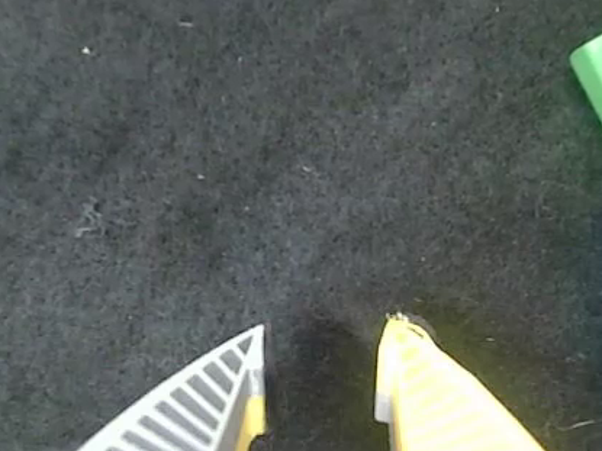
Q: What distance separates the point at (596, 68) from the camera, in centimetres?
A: 11.7
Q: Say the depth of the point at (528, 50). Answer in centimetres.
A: 12.5
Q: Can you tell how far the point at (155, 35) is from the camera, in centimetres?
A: 12.9
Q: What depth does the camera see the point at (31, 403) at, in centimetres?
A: 13.6
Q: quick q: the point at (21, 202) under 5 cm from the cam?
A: Nope.
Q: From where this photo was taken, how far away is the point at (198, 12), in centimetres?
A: 12.8
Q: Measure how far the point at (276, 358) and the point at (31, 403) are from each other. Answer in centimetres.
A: 5.2
